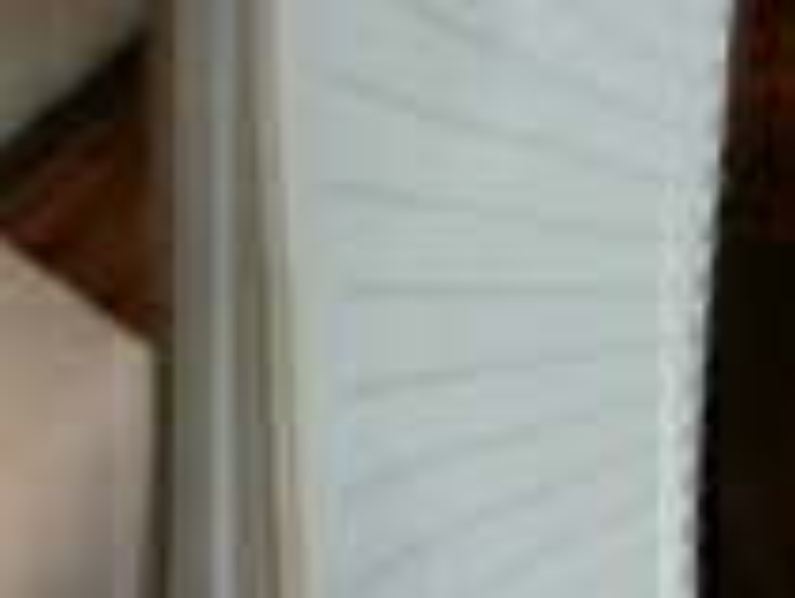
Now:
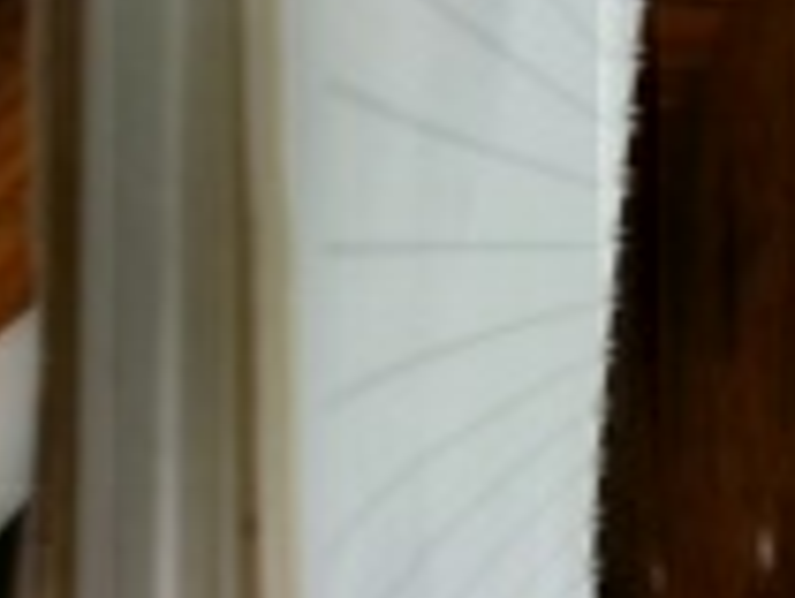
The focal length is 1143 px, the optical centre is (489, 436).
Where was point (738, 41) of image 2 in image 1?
out of view
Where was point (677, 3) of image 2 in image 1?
out of view
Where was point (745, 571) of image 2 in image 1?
out of view
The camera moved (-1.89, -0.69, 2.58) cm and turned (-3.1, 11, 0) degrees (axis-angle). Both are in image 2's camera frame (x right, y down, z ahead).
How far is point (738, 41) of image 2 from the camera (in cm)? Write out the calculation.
In image 1: out of view, so can't triangulate
Depth ≈ 25.8 cm
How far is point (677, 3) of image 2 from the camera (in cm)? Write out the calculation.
In image 1: out of view, so can't triangulate
Depth ≈ 26.0 cm
